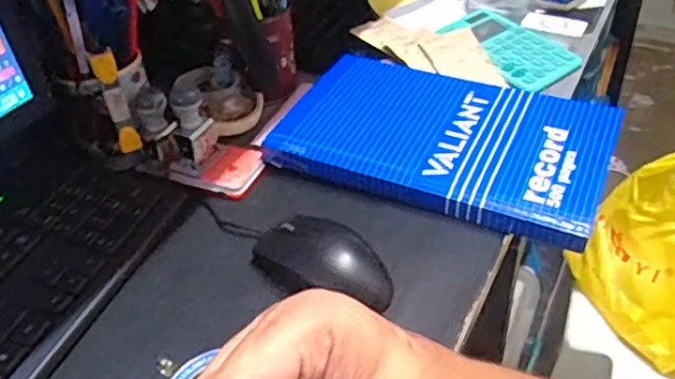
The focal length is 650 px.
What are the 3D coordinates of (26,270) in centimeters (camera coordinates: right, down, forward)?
(-22.8, 5.9, 47.9)

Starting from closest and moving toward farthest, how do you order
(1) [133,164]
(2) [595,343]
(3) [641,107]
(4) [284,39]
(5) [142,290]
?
(5) [142,290] < (1) [133,164] < (4) [284,39] < (2) [595,343] < (3) [641,107]

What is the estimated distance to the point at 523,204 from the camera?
51.9 centimetres

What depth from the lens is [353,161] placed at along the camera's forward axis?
565 millimetres

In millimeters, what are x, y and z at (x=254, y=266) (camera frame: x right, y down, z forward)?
(-64, 60, 508)

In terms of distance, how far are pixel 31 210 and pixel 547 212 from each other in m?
0.411

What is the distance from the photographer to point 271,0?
67.0 centimetres

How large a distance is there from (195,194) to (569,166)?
320 millimetres

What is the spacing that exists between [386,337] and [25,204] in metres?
0.412

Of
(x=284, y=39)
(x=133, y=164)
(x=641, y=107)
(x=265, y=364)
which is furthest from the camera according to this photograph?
(x=641, y=107)

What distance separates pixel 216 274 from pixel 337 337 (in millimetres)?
314

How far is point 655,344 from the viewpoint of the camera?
73.4 cm

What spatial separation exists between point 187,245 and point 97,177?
11.0cm

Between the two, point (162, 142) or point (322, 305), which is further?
point (162, 142)

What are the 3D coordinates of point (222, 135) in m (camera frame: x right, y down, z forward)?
(-0.108, -0.051, 0.616)

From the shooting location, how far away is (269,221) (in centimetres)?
54.8

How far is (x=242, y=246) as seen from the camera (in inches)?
20.78

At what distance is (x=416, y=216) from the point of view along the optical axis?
0.543 m

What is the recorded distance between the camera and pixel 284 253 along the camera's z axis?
1.590 ft

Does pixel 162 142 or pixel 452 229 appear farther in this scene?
pixel 162 142

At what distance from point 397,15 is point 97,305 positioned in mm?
500

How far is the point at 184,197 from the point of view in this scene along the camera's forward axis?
0.572 meters
